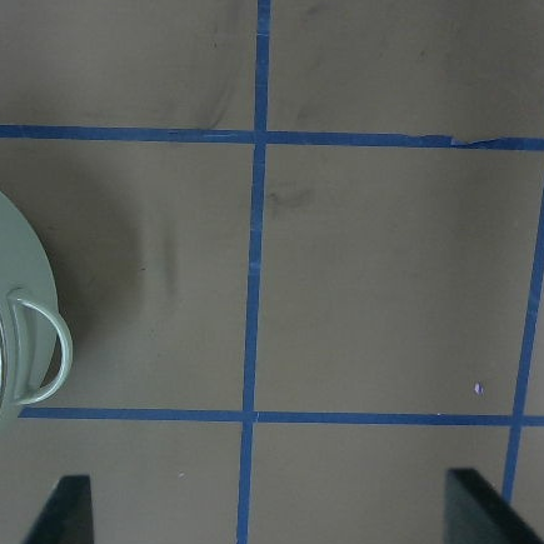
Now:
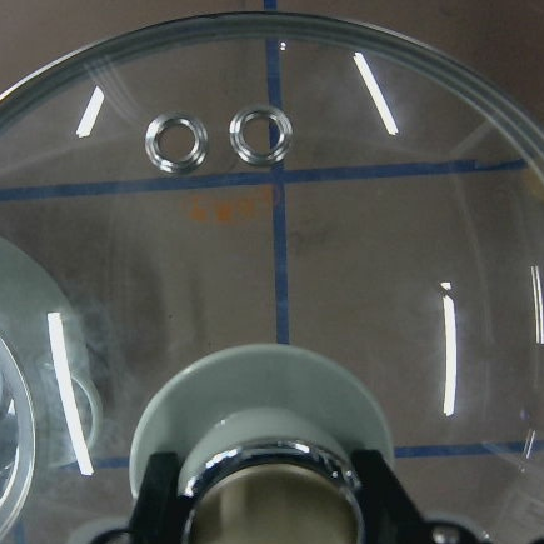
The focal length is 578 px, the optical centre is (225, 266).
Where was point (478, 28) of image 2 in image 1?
[463, 8]
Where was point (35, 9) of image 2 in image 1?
out of view
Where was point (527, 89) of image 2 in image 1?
[504, 72]
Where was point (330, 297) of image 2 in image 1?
[301, 259]
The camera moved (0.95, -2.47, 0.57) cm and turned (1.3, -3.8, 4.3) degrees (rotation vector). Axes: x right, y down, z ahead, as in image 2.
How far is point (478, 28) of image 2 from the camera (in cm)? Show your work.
Same point in image 1: (463, 8)
Lens distortion: small
With the camera's turn undone = (463, 8) rotated by (-1.3, 3.8, -4.3) degrees = (486, -2)
Parallax in y = -2 − 28 = -30 px
Pixels from centre = -2 − 266 = -268 px
Depth = (focal length × move down − pixels from centre × move ahead) / parallax = (578 × (-2.47) − (-268) × 0.57) / (-30) = (-1427.66 − (-152.76)) / (-30) = -1274.9 / (-30) = 42.5 cm
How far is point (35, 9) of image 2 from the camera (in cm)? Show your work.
Same point in image 1: out of view, so can't triangulate
Depth by eye ≈ 43.8 cm
